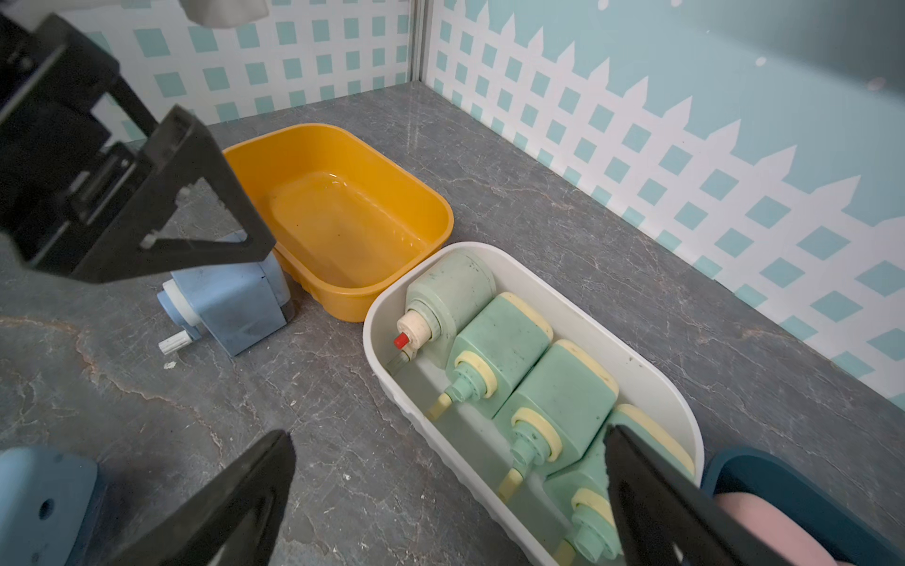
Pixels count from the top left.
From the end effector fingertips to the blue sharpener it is 8 in.
